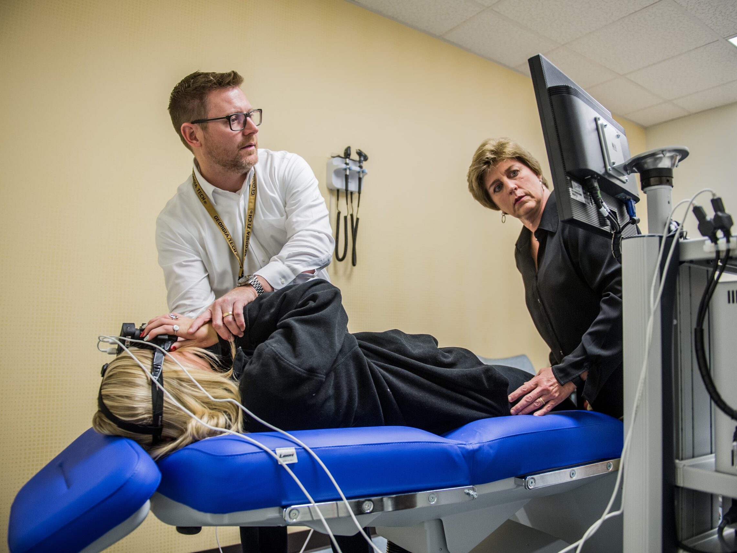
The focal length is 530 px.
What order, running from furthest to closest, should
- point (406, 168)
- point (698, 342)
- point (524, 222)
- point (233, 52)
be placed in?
point (406, 168) → point (233, 52) → point (524, 222) → point (698, 342)

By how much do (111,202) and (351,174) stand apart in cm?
123

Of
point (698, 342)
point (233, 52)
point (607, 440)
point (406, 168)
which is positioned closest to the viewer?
point (698, 342)

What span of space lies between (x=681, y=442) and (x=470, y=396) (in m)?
0.50

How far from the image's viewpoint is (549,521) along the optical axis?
5.37 ft

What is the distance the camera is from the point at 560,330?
5.77ft

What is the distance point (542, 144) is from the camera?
4100mm

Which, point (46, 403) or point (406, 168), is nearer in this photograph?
point (46, 403)

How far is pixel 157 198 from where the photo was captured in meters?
2.39

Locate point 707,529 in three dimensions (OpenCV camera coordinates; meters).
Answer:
(0.75, 0.56, 1.18)

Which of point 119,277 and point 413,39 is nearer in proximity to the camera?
point 119,277

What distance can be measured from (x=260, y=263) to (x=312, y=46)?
4.87 ft

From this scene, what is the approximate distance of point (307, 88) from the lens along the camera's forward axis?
285 centimetres

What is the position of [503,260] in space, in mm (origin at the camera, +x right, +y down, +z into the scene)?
(959, -113, 3773)

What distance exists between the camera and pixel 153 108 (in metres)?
2.40

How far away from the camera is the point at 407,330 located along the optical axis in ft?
10.2

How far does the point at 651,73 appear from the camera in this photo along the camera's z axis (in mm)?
3849

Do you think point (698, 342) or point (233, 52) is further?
point (233, 52)

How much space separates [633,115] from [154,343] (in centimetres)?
463

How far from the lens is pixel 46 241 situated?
2125mm

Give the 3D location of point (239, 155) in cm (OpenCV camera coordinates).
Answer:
(-48, -45, 196)

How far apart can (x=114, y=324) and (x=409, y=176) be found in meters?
1.86

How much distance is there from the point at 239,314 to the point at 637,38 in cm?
330
